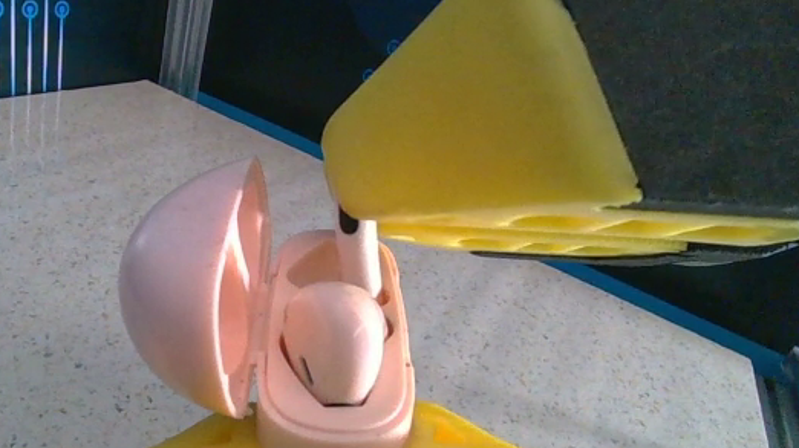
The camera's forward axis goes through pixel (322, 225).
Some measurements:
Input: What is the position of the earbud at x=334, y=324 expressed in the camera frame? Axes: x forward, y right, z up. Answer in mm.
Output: (71, 1, -12)
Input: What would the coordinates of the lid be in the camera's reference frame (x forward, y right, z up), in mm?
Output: (71, -15, -4)
